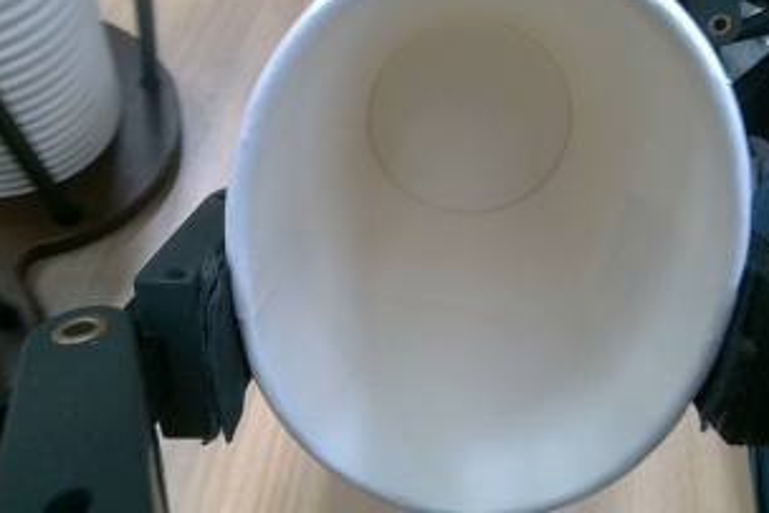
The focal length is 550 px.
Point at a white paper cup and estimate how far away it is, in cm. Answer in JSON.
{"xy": [481, 221], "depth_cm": 12.4}
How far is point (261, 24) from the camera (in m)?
0.27
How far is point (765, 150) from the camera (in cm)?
34.4
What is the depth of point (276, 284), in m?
0.08
